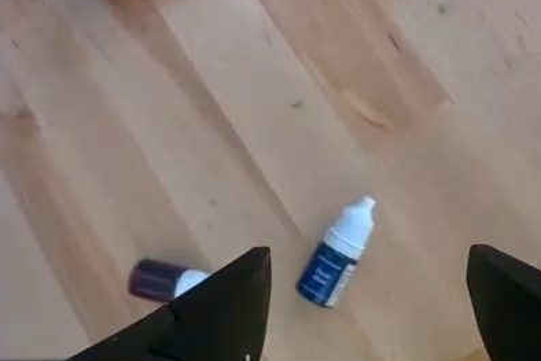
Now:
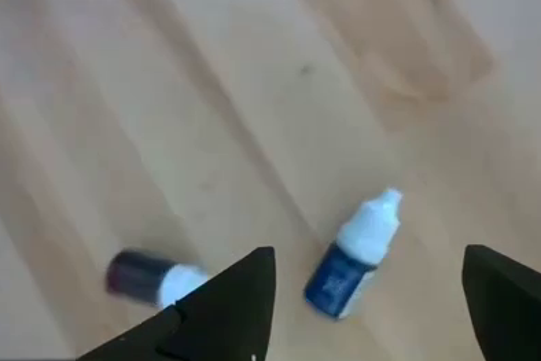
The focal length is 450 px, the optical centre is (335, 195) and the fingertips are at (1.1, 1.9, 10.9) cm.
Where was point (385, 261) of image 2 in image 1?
[363, 256]
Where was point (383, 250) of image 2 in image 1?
[362, 247]
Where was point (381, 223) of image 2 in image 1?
[359, 224]
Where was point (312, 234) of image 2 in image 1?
[302, 235]
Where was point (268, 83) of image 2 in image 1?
[265, 115]
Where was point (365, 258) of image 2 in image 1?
[347, 254]
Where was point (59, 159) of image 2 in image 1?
[90, 186]
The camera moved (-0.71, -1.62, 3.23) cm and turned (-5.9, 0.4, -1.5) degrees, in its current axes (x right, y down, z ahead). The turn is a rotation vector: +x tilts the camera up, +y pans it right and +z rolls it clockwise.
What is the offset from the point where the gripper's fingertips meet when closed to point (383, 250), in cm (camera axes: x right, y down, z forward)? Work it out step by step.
Match in image 1: (362, 247)
Lens distortion: small
Without the rotation = (362, 247) rotated by (5.9, -0.4, 1.5) degrees = (358, 201)
Shift in y = 201 - 250 = -49 px
Pixels from centre = 201 - 195 = 6 px
Depth = (focal length * move down - pixels from centre * move ahead) / shift = (450 * (-1.62) - 6 * 3.23) / (-49) = (-729 - 19.38) / (-49) = -748.38 / (-49) = 15.3 cm
Right of the camera = (x - centre x) * depth / focal length = (383 - 335) * 15.3 / 450 = 1.6 cm
Down from the camera = (y - centre y) * depth / focal length = (250 - 195) * 15.3 / 450 = 1.9 cm
Offset = (right, down, depth) - fingertips = (1.6, 1.9, 15.3) - (1.1, 1.9, 10.9) = (0.5, 0.0, 4.4) cm
Between the fingers? no
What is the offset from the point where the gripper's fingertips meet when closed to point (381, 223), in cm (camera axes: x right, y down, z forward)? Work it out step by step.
Match in image 1: (359, 224)
Lens distortion: small
Without the rotation = (359, 224) rotated by (5.9, -0.4, 1.5) degrees = (356, 178)
Shift in y = 178 - 223 = -45 px
Pixels from centre = 178 - 195 = -17 px
Depth = (focal length * move down - pixels from centre * move ahead) / shift = (450 * (-1.62) - (-17) * 3.23) / (-45) = (-729 - (-54.91)) / (-45) = -674.09 / (-45) = 15.0 cm
Right of the camera = (x - centre x) * depth / focal length = (381 - 335) * 15.0 / 450 = 1.5 cm
Down from the camera = (y - centre y) * depth / focal length = (223 - 195) * 15.0 / 450 = 0.9 cm
Offset = (right, down, depth) - fingertips = (1.5, 0.9, 15.0) - (1.1, 1.9, 10.9) = (0.4, -1.0, 4.1) cm
Between the fingers? no
